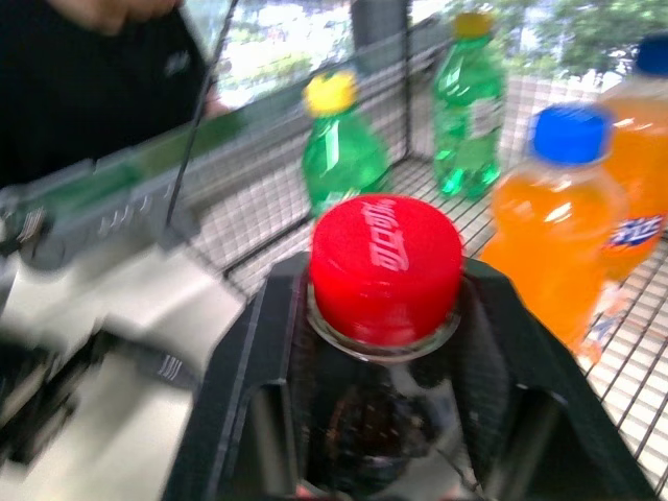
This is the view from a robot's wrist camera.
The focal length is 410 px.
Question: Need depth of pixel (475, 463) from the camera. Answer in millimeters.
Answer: 72 millimeters or so.

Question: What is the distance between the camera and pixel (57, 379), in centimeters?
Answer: I'd say 18.9 centimeters.

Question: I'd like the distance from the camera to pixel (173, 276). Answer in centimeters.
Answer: Approximately 39.6 centimeters.

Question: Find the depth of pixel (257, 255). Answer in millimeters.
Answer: 394 millimeters or so.

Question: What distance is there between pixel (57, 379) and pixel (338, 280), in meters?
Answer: Around 0.183 meters.

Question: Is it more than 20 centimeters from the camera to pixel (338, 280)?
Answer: no

